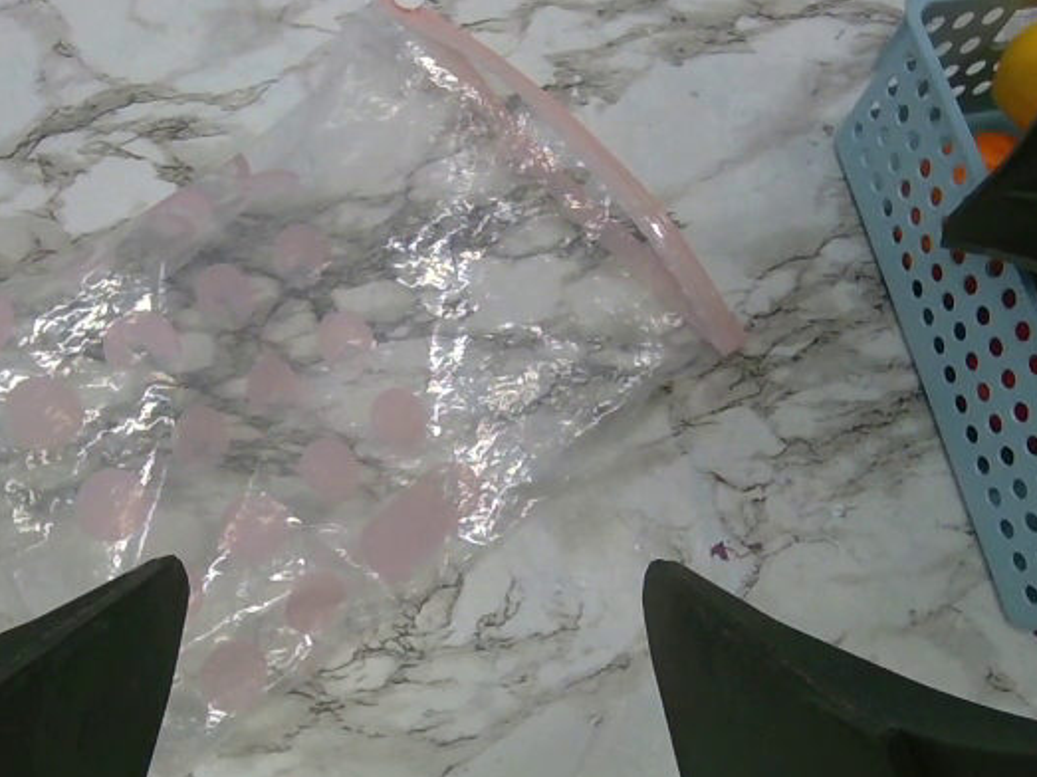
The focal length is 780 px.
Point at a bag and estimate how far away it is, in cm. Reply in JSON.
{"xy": [312, 379], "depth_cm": 37.3}
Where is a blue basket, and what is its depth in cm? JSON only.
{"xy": [982, 341], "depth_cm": 33.6}
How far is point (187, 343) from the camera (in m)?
0.375
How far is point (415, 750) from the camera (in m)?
0.333
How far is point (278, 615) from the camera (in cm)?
34.5
